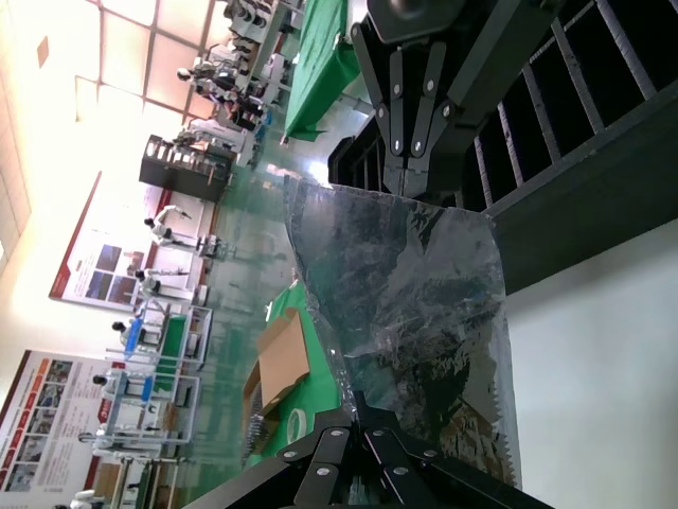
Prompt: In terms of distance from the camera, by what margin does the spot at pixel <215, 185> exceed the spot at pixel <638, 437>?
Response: around 7.73 m

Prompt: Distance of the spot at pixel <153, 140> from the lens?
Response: around 7.70 m

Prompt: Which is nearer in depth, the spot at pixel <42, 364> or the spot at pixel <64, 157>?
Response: the spot at pixel <42, 364>

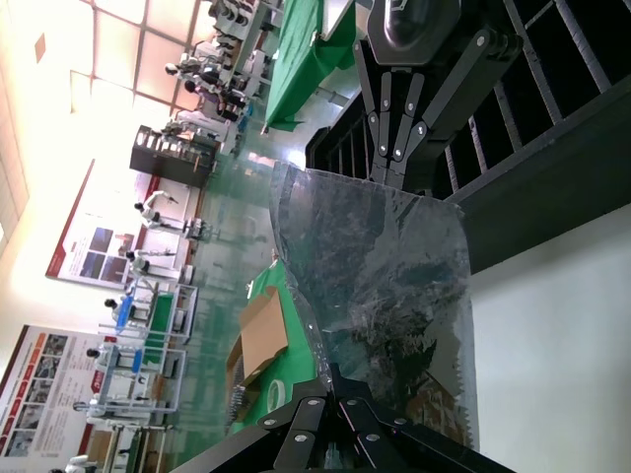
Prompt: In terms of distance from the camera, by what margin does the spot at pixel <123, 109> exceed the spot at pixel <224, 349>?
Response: around 3.42 m

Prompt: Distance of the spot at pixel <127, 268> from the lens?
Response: around 7.39 m

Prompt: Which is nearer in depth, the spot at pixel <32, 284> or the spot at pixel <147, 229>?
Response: the spot at pixel <32, 284>

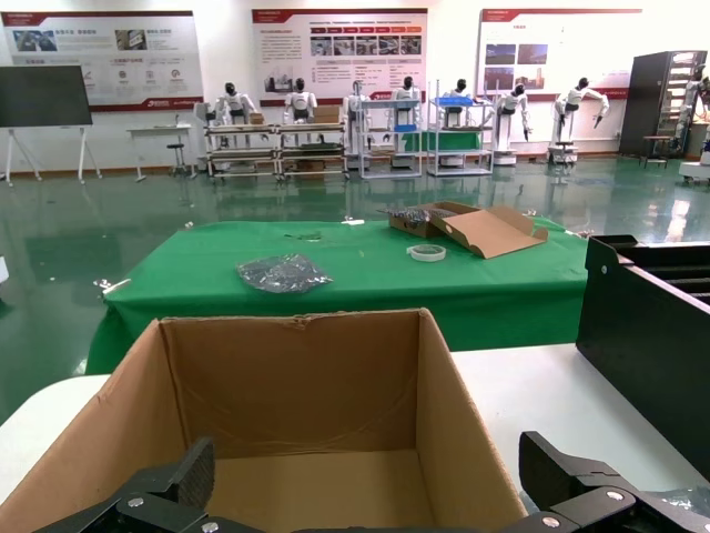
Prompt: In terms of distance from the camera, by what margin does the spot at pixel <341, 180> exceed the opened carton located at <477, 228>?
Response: around 5.36 m

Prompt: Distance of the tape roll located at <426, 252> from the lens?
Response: around 1.08 m

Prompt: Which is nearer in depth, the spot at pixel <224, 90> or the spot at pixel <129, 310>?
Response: the spot at pixel <129, 310>

